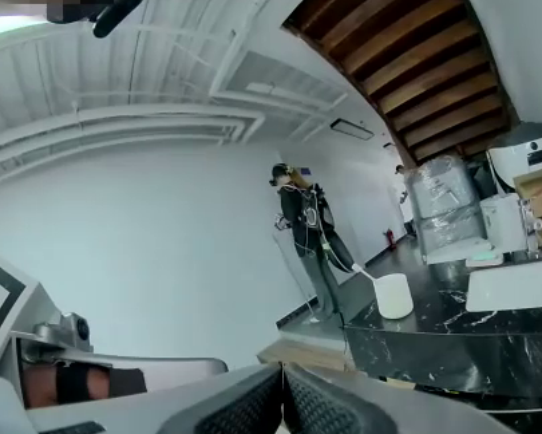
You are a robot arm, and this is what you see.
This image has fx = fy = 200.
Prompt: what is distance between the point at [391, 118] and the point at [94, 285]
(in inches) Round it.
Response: 137 in

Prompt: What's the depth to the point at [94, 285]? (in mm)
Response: Roughly 1358 mm from the viewpoint.

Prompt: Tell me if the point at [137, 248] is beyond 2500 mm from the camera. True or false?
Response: False

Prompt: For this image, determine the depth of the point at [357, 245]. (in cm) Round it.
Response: Depth: 342 cm.

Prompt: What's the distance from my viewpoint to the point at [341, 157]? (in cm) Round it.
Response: 398 cm from the camera.

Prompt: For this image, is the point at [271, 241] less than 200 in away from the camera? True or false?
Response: True

